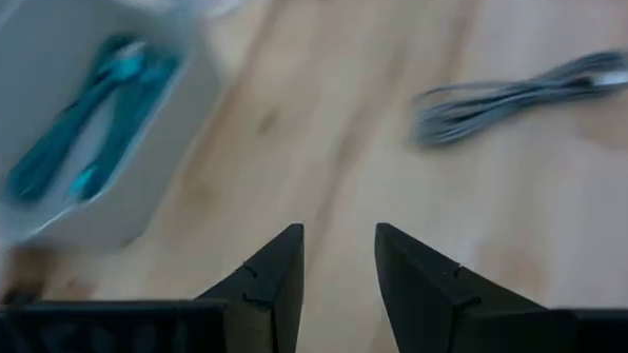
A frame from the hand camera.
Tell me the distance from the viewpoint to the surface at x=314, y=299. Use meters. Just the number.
0.224
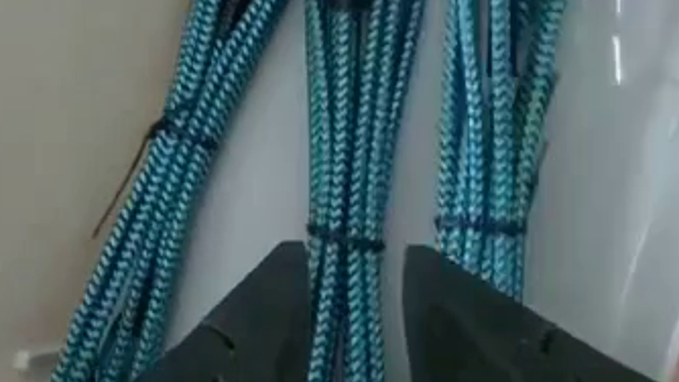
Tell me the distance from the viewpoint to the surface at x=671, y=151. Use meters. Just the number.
0.139
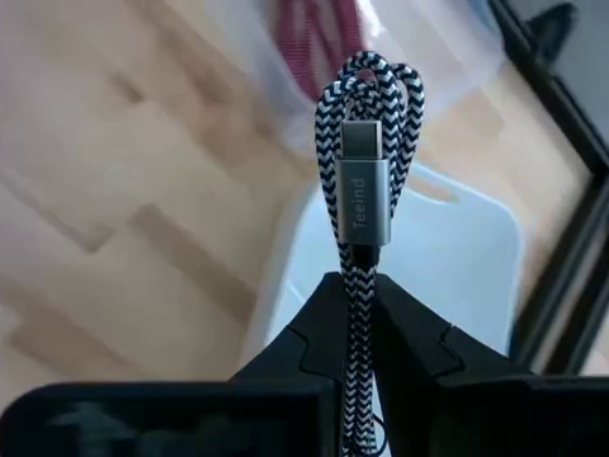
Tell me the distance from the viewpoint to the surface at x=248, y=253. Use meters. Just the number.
0.264
